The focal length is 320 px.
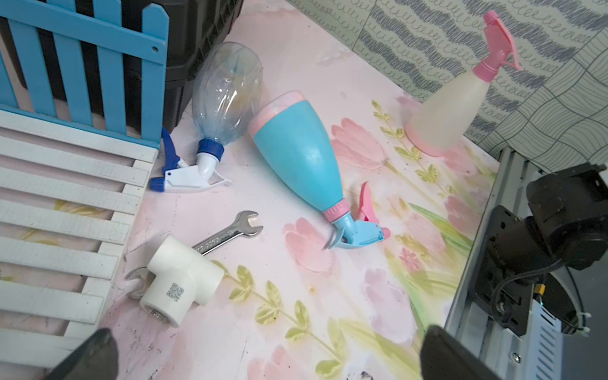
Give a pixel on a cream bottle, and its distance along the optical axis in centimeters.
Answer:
(454,110), 53.3 centimeters

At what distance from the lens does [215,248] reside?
0.325 metres

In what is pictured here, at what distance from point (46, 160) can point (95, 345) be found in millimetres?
291

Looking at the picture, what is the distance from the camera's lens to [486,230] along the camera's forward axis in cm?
52.0

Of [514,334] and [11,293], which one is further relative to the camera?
[514,334]

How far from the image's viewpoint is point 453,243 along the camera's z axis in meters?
0.479

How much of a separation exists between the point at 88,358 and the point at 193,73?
0.288 metres

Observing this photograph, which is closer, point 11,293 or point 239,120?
point 11,293

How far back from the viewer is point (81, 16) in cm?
23.0

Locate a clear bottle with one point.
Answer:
(226, 91)

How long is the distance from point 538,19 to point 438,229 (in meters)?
0.411

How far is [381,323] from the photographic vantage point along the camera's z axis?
1.193ft

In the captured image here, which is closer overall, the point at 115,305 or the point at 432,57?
the point at 115,305

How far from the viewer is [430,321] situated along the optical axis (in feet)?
1.282

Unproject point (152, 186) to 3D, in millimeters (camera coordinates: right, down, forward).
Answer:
(-165, -4, 326)

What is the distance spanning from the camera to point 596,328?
0.486 meters

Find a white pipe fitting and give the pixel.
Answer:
[182, 277]

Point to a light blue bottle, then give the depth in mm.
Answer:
[299,155], 366 mm

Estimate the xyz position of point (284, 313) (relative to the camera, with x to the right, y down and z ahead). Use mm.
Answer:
(-23, 114, 324)

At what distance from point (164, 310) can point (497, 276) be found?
417 millimetres

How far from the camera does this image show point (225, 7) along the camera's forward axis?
39.3 cm
